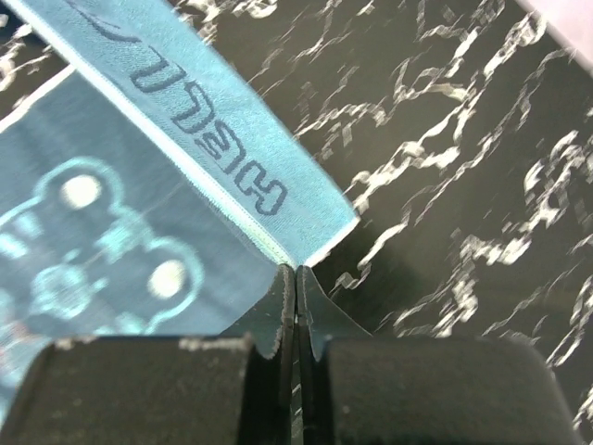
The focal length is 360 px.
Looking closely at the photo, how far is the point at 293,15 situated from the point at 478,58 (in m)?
0.184

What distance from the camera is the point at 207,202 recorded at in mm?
300

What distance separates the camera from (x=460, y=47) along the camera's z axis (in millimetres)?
350

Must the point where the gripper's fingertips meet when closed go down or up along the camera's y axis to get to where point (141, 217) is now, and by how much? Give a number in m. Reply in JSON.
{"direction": "up", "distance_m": 0.027}

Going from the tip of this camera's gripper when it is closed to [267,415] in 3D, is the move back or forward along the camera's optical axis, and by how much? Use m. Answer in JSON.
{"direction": "back", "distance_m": 0.092}

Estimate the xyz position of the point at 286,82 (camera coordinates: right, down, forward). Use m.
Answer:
(-0.012, -0.128, 0.321)

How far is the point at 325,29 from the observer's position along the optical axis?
1.090ft

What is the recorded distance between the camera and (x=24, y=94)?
0.289 m

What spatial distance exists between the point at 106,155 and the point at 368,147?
8.73 inches

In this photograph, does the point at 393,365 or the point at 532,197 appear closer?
the point at 393,365

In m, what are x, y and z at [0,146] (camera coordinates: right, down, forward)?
(-0.236, -0.063, 0.283)

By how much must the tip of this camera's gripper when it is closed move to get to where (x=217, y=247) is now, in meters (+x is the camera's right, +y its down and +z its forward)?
(-0.066, -0.002, 0.148)

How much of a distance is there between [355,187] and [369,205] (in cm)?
2.0

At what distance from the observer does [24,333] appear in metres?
0.271

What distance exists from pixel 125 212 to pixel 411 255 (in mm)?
243

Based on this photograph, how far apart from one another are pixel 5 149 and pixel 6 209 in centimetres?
4.7

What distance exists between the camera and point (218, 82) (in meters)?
0.306

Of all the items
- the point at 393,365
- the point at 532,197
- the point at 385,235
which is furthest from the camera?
the point at 532,197

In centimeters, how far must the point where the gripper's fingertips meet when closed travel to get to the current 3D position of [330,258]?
16.2

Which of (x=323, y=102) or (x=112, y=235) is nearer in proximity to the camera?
(x=112, y=235)

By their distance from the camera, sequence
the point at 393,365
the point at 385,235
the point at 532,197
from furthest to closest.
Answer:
the point at 532,197 > the point at 385,235 > the point at 393,365

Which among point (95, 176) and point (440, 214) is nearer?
point (95, 176)

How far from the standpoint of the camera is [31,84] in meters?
0.291

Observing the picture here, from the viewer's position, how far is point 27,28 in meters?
0.295

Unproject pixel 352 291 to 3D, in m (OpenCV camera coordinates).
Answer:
(0.044, 0.055, 0.309)

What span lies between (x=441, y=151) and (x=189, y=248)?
241 millimetres

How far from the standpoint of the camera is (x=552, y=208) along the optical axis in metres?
0.345
